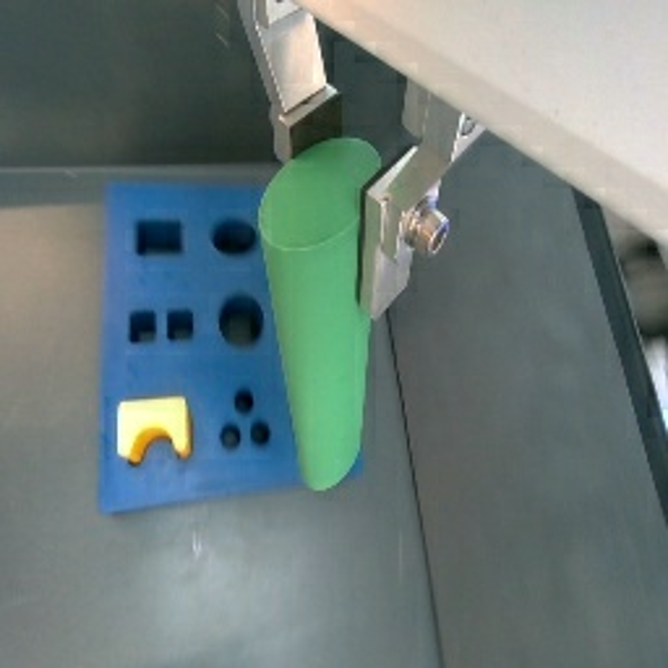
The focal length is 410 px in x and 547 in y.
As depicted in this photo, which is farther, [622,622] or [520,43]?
[622,622]

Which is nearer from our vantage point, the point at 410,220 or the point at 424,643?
the point at 410,220

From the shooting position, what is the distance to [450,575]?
413mm

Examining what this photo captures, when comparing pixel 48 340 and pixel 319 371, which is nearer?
pixel 319 371

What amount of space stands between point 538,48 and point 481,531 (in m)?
0.400

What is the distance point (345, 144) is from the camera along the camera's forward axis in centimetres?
13.6

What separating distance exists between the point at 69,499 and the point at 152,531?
0.076m

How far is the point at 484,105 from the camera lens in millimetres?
73

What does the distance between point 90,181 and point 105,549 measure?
0.927 ft

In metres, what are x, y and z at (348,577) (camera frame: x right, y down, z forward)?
(0.022, 0.185, 0.409)

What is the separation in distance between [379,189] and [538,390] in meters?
0.334

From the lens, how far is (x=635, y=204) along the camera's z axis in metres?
0.064

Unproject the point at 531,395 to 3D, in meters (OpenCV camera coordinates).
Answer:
(0.196, 0.044, 0.388)

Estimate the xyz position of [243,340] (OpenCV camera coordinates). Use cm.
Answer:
(-8.7, 0.5, 43.1)

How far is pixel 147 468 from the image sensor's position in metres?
0.340

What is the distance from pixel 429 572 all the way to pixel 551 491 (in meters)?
0.139

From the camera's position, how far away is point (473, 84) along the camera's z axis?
72 millimetres

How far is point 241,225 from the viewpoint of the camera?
41.6cm

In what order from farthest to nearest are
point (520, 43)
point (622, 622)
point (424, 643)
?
1. point (424, 643)
2. point (622, 622)
3. point (520, 43)

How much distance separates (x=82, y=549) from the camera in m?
0.357

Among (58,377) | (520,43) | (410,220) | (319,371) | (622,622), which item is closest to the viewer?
(520,43)

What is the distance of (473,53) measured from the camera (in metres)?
0.070

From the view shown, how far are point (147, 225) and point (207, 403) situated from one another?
14.6cm
